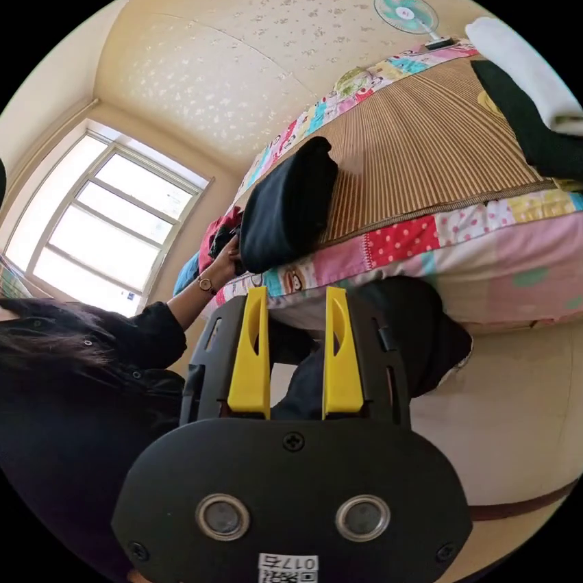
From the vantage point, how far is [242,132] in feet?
4.698

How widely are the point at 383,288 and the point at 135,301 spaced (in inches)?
75.63

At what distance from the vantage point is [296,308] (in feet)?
1.555

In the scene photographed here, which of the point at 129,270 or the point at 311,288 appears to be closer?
the point at 311,288

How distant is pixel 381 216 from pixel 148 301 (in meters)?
1.826

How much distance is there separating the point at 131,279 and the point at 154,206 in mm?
799

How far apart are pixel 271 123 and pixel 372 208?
172.2cm

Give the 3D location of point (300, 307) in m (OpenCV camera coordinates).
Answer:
(0.022, 0.038, 0.461)

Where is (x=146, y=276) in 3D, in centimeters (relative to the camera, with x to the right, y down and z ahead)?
(-136.3, -14.7, 149.6)

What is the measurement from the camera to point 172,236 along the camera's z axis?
5.306 ft

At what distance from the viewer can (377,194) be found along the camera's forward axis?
28.9cm

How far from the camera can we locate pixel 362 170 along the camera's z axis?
352 mm

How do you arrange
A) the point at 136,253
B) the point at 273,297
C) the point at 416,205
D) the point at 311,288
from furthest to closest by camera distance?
the point at 136,253 → the point at 273,297 → the point at 311,288 → the point at 416,205

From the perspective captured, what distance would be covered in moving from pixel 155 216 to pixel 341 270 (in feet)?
6.751

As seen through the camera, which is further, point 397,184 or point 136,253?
point 136,253

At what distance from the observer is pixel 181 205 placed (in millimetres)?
1799

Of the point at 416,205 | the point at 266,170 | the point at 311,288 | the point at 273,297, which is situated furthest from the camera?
the point at 266,170

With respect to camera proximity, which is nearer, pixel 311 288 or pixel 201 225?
pixel 311 288

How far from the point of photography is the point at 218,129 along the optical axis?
1412mm

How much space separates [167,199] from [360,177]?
7.040ft

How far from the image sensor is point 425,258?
0.698 feet

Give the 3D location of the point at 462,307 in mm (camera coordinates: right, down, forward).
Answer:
(320, 29, 272)

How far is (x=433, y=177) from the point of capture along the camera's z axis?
0.698ft
